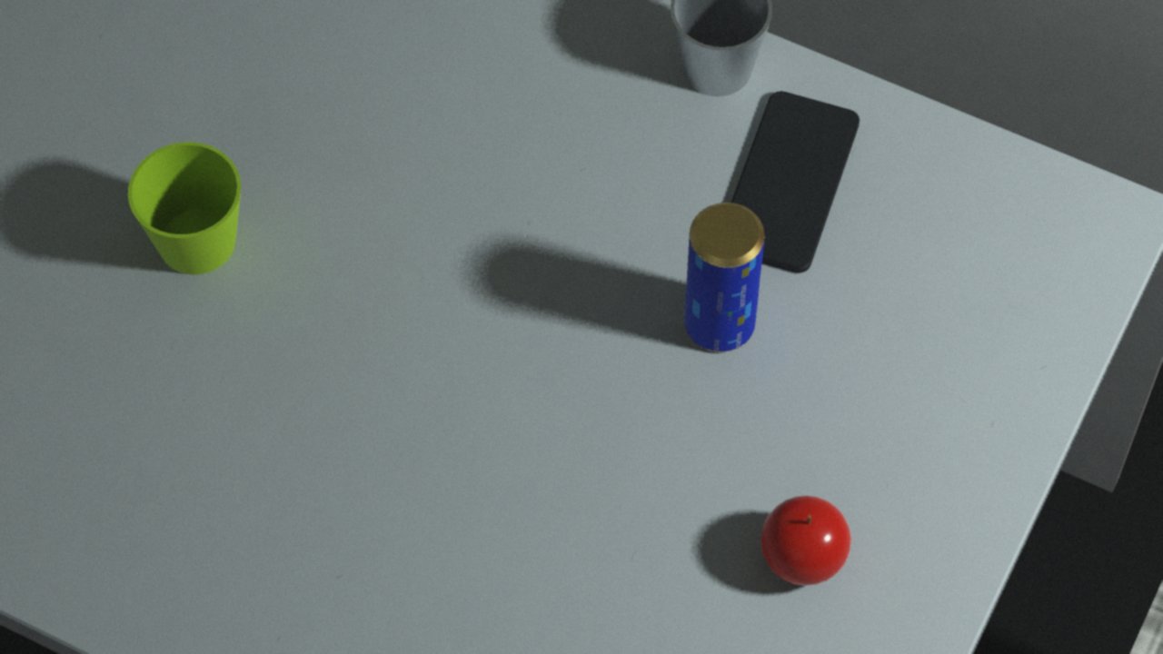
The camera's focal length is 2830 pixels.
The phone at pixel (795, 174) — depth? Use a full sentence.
Along the camera's viewing axis, the phone at pixel (795, 174) is 2.16 m out.
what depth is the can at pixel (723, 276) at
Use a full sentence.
Looking through the camera, the can at pixel (723, 276) is about 2.00 m away.
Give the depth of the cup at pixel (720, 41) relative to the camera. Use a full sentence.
The distance from the camera to the cup at pixel (720, 41) is 2.23 m.
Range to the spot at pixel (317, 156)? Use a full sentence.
The spot at pixel (317, 156) has a depth from the camera of 2.18 m.
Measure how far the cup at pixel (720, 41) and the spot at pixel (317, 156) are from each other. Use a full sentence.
The 3D distance between the cup at pixel (720, 41) and the spot at pixel (317, 156) comes to 0.33 m.
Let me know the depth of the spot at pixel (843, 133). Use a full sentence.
The distance from the camera to the spot at pixel (843, 133) is 2.18 m.
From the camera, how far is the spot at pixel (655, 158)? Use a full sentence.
In camera coordinates, the spot at pixel (655, 158) has a depth of 2.18 m.
